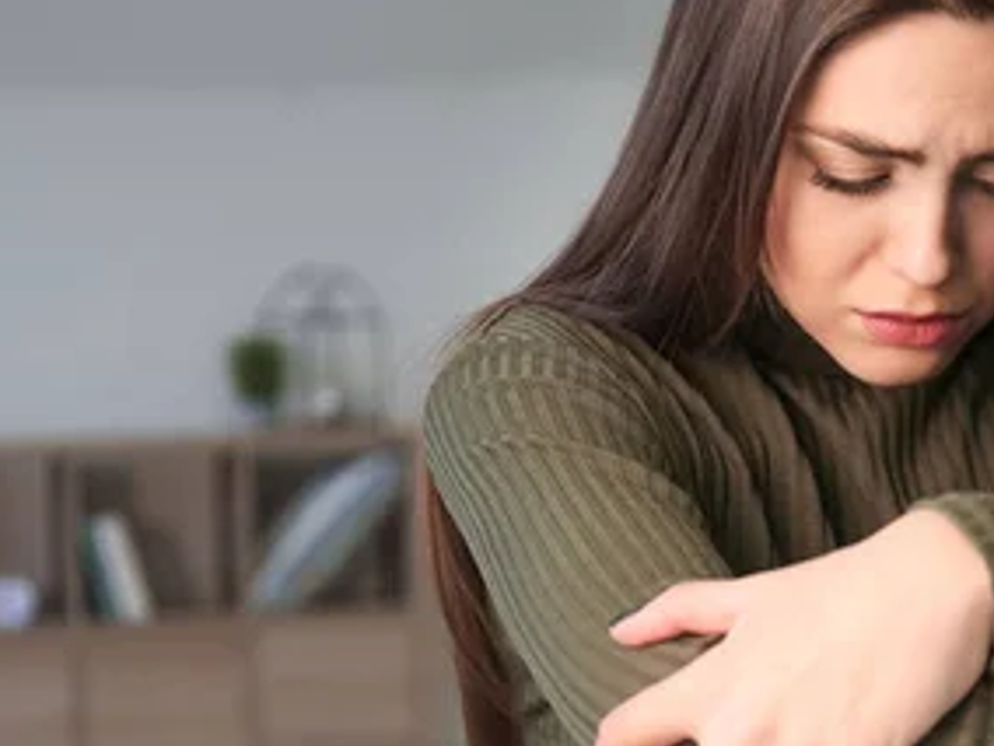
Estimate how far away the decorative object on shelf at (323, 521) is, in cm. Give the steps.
Opposite edges: (387, 450), (257, 613)
Actual span ≈ 37.8 cm
Span in the image = √((387 − 257)² + (613 − 450)²) = 208 px
Focal length ≈ 3010 px
Distance = focal length × actual span / span in the image = 3010 × 37.8 / 208 = 547.0 cm
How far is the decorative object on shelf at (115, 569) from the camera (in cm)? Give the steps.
Opposite edges: (97, 513), (131, 625)
Actual span ≈ 20.9 cm
Span in the image = √((131 − 97)² + (625 − 513)²) = 117 px
Distance = focal length × actual span / span in the image = 3010 × 20.9 / 117 = 537.7 cm
